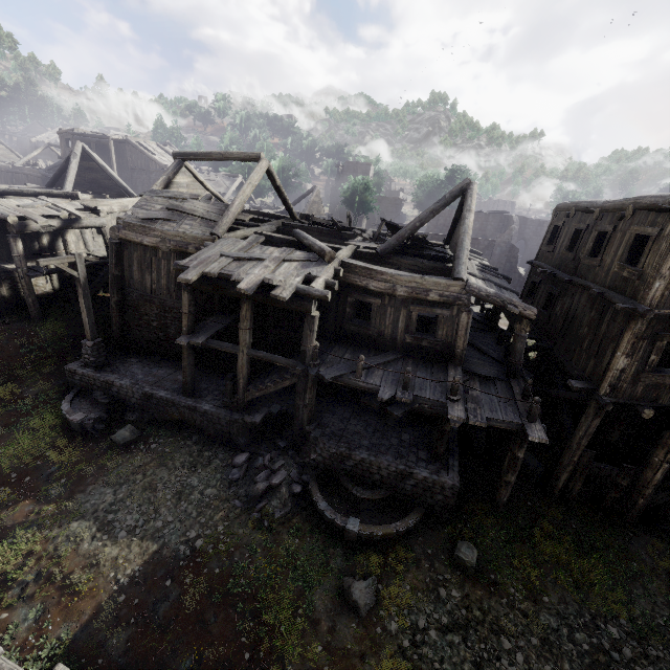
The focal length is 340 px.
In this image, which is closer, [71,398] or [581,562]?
[581,562]

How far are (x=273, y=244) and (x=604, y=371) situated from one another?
42.8 ft

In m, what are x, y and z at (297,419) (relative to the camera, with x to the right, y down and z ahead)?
(-1.33, 3.01, 11.96)

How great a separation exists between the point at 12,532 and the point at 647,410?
18.8 meters

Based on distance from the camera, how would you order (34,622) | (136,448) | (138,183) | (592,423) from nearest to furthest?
(34,622)
(592,423)
(136,448)
(138,183)

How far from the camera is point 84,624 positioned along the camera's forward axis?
27.0ft

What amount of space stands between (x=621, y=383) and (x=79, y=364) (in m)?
20.0

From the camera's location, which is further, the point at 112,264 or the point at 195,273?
the point at 112,264

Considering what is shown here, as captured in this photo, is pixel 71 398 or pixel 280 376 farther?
pixel 71 398

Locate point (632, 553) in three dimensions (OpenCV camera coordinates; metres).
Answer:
(9.27, 6.80, 10.43)

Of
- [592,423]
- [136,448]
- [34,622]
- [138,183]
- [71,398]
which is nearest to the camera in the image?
[34,622]

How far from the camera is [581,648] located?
839 cm

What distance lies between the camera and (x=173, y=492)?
11055mm

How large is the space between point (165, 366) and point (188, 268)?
253 inches

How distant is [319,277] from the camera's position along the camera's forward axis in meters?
10.7

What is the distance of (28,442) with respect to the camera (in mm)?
12055

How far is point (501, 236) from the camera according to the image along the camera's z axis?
29.2m

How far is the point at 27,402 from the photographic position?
13672 mm

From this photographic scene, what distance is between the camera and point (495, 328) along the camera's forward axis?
15898 mm

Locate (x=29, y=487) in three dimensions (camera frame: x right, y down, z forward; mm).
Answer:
(-9921, 4952, 10891)

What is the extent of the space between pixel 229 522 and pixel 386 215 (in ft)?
174

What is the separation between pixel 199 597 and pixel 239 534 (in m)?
1.72

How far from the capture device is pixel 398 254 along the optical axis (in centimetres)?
1415
